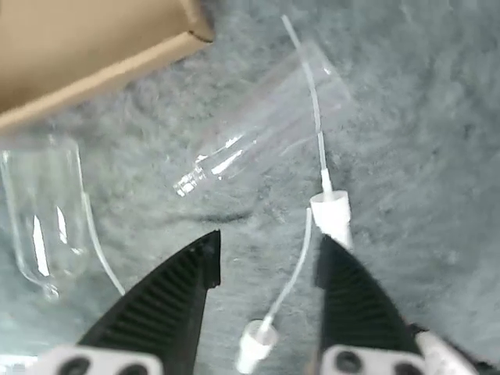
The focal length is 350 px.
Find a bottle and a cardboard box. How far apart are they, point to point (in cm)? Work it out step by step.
Bottle: at (248, 137), depth ≈ 22.9 cm
Cardboard box: at (68, 51), depth ≈ 22.1 cm
Offset across the image ≈ 12.4 cm
Depth offset = 22.9 - 22.1 = 0.8 cm
Total distance = √(offset across the image² + depth offset²) = √(12.4² + 0.8²) = 12.4 cm
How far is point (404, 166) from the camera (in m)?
0.227
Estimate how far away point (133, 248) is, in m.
0.258
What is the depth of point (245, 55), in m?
0.215
